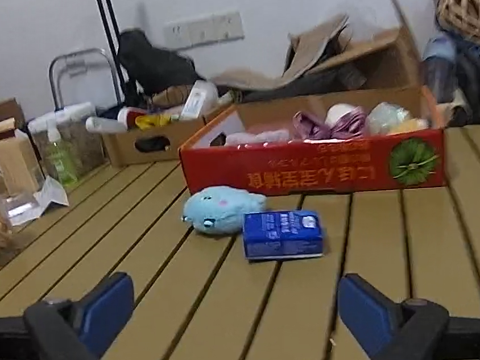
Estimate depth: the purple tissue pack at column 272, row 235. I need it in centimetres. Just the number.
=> 38.2
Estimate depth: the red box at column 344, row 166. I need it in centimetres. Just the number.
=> 47.1
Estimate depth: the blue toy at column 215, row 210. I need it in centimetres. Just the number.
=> 44.4
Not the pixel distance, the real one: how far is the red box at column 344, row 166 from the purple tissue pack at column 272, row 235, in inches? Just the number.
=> 5.6
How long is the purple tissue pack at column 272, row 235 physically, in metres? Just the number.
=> 0.073
